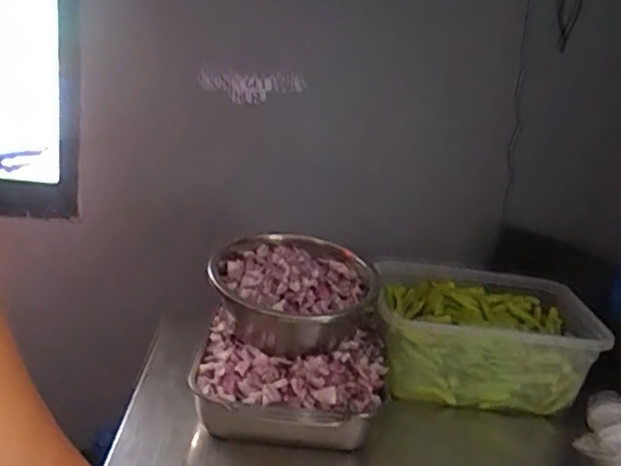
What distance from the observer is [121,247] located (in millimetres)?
1349

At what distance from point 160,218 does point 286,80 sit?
0.40 meters

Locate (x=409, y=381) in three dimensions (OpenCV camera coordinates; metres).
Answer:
(0.151, 0.226, 0.975)

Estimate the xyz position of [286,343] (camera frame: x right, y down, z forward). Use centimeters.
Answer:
(-3.3, 15.3, 88.4)

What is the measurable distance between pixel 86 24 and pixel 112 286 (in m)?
0.53

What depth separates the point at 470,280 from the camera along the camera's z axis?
1140 millimetres

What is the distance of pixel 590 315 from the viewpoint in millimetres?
1010

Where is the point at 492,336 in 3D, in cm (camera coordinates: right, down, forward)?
(26.2, 14.9, 91.9)

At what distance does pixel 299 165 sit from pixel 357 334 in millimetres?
705

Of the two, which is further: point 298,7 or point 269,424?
point 298,7

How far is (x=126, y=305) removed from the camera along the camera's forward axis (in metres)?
1.36

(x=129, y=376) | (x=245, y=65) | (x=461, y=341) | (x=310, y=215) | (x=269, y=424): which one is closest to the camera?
(x=269, y=424)

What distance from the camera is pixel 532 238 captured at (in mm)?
1179

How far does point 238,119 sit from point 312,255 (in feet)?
1.18

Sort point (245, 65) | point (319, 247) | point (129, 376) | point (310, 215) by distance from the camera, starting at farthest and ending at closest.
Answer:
point (310, 215) > point (129, 376) > point (245, 65) > point (319, 247)

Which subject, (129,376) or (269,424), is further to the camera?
(129,376)

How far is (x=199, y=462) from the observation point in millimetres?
887

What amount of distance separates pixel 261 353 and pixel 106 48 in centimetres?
69.7

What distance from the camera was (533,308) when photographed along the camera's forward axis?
110.8 centimetres

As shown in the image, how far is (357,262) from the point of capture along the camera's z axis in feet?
3.27

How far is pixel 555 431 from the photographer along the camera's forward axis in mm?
955

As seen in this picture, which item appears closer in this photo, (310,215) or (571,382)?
(571,382)

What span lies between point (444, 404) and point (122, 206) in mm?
766
